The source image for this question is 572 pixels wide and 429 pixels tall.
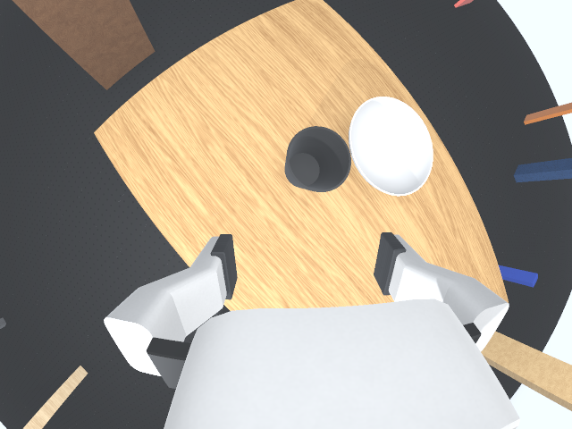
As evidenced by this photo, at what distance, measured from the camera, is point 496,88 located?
5.113 ft

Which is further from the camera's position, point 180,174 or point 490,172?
point 490,172

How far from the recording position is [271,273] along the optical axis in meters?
0.40

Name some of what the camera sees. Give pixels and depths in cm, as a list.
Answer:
- bowl (391, 146): 42.7 cm
- cup (317, 160): 40.0 cm

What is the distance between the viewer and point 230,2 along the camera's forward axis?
3.801ft

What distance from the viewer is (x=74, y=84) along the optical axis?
1.01 metres

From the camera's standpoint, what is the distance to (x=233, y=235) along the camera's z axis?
388 mm

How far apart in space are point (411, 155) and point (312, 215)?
9.02 inches

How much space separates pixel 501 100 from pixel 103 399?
4160 mm

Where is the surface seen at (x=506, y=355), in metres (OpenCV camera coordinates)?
(1.311, 0.838, 0.893)

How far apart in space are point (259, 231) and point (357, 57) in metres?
0.39

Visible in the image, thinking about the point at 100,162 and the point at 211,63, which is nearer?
the point at 211,63

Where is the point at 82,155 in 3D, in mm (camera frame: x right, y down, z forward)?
(-1148, -331, 1050)

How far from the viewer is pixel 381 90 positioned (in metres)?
0.43

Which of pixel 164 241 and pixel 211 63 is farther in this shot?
pixel 164 241

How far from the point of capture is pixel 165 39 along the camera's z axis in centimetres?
110.6

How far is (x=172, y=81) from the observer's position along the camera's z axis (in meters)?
0.36

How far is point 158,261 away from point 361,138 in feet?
3.73
